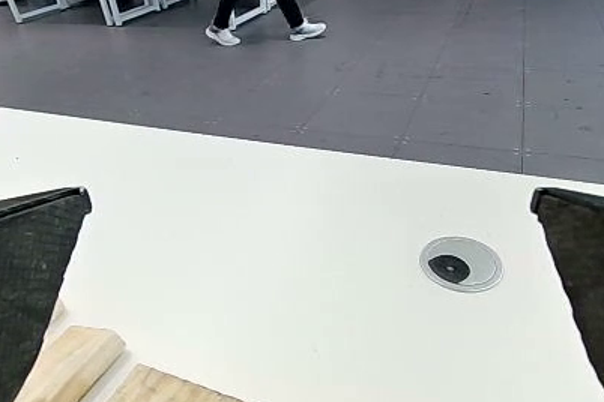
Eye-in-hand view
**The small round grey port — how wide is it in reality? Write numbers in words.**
six centimetres

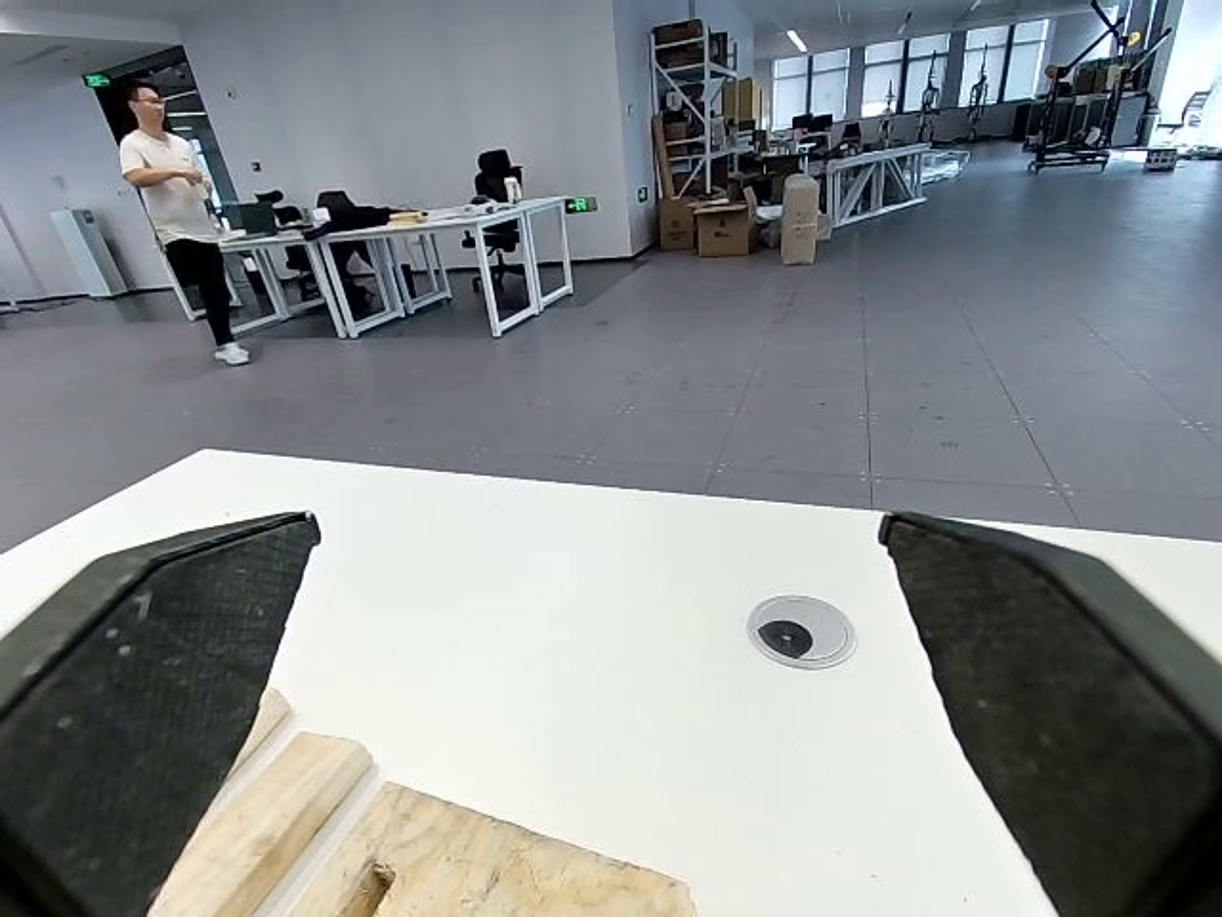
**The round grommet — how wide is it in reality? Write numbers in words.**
six centimetres

